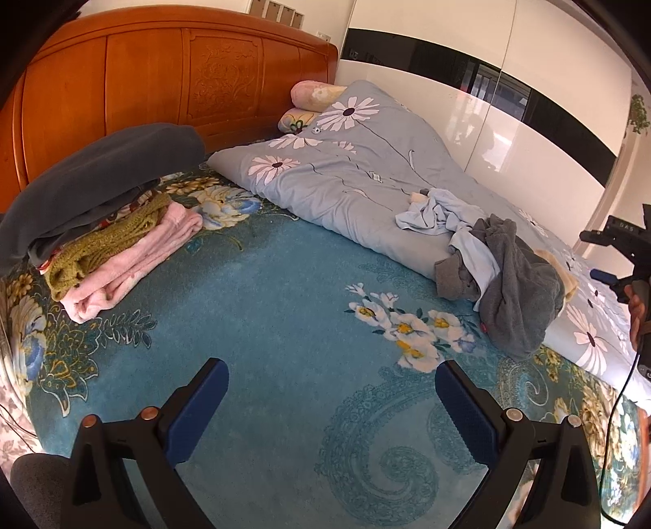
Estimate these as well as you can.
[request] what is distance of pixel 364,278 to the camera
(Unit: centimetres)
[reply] Somewhere near 43.9 cm.
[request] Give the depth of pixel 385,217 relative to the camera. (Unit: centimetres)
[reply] Maybe 52.2 cm.
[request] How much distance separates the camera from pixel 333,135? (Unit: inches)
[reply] That's 30.7 in.
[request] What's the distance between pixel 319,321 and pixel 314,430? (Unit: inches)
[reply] Straight line: 6.2 in.
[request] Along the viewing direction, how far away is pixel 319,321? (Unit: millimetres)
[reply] Roughly 354 mm from the viewpoint.
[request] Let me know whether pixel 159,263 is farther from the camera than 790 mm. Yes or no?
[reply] no
